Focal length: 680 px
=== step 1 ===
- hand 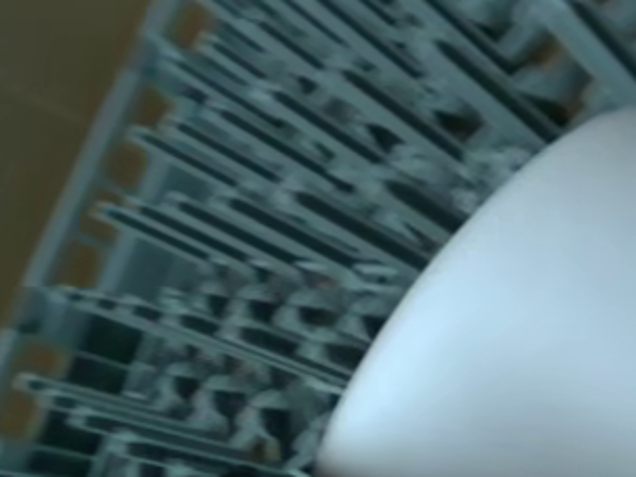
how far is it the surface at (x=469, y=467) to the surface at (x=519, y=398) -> 0.9 cm
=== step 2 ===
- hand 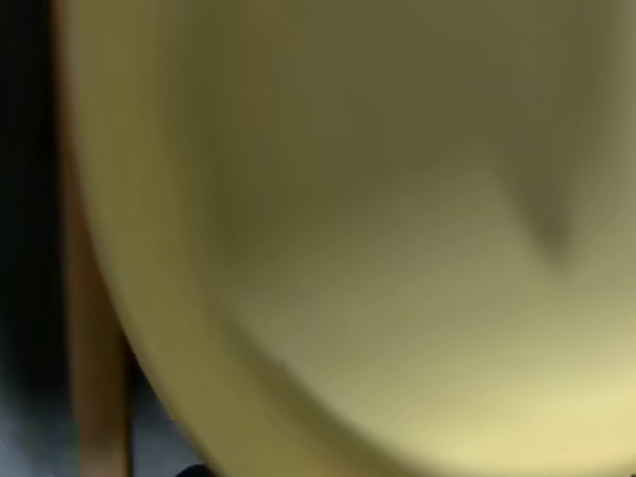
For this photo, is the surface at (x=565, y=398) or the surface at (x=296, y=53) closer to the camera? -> the surface at (x=296, y=53)
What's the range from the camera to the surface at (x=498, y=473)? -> 12.6 cm
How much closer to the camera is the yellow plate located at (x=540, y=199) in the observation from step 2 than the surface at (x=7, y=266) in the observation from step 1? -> 51.1 cm
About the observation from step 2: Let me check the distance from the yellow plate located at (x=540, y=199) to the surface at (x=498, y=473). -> 5.3 cm
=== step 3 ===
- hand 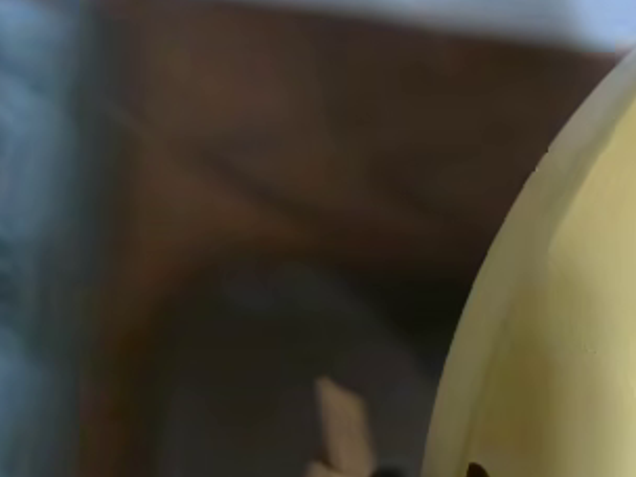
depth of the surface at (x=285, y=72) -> 36.7 cm
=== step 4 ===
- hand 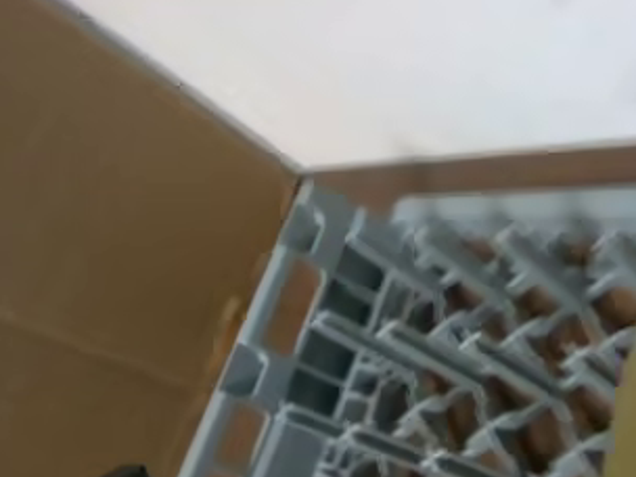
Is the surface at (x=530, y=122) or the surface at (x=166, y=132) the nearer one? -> the surface at (x=530, y=122)
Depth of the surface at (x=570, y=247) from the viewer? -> 36.4 cm
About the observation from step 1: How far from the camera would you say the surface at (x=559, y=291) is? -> 7.5 cm
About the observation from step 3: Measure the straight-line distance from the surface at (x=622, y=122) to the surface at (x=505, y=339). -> 3.8 cm
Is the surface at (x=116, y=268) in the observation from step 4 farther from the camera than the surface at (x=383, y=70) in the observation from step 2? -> yes
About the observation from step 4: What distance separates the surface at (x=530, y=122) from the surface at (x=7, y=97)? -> 36.0 cm
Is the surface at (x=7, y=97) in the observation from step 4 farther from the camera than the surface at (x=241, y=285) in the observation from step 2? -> yes
